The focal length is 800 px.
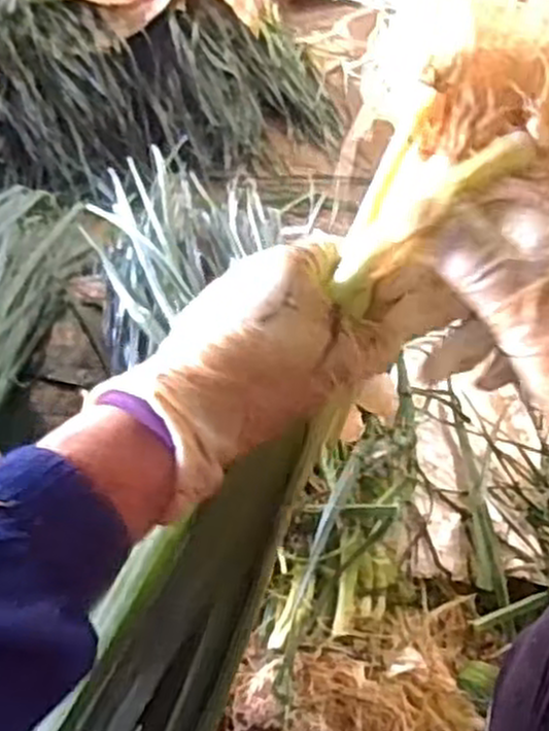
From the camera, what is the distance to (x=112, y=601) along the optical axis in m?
0.39

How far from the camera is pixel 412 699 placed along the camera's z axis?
643mm

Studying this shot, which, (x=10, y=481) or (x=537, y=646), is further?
(x=537, y=646)

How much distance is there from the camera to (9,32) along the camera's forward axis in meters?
1.80

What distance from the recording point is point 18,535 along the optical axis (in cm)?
26.6

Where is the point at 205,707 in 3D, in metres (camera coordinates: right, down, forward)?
(-0.037, 0.184, 0.420)

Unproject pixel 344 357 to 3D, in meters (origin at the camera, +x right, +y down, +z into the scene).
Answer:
(0.029, -0.002, 0.323)

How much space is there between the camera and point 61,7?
1.84 m

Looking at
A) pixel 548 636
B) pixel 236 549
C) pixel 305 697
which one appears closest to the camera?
pixel 236 549

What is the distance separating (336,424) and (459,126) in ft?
0.48

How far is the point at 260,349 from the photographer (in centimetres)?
30.4

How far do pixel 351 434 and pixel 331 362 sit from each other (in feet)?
0.32

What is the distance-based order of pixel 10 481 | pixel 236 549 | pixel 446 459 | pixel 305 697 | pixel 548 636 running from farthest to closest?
pixel 446 459
pixel 305 697
pixel 548 636
pixel 236 549
pixel 10 481

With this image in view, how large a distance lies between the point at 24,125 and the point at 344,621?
1.38 metres

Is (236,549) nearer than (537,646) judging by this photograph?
Yes

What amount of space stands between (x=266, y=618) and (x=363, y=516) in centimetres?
12.9

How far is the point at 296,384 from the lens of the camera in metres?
0.30

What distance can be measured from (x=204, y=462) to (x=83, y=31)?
1.72 m

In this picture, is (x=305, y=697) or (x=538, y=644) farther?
(x=305, y=697)

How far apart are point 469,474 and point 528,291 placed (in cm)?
57.1

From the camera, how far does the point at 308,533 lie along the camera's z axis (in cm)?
71.9

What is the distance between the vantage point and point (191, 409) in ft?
0.94

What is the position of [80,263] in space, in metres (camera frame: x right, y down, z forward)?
(-0.258, -0.134, 1.206)
